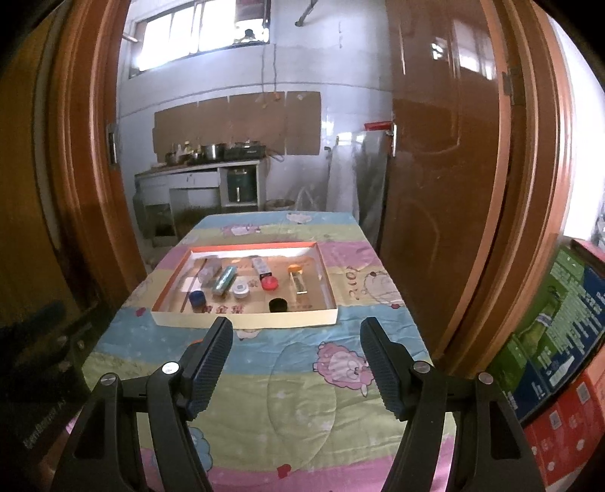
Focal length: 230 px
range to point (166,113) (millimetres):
1847
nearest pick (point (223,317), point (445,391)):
point (445,391)
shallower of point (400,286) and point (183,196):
point (400,286)
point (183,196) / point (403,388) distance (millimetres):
2343
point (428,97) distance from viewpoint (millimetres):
598
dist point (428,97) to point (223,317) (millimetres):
936
